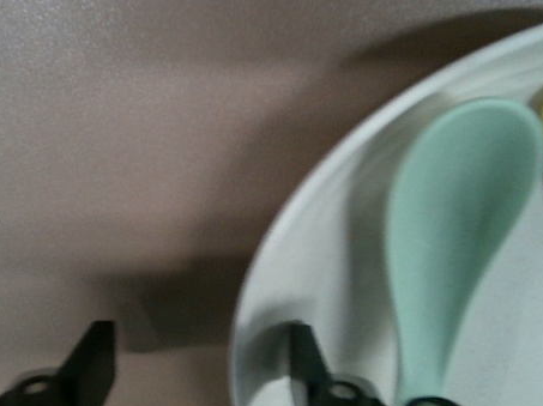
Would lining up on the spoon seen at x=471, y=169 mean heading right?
Yes.
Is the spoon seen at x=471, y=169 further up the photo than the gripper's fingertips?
Yes.
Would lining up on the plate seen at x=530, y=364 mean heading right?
Yes.
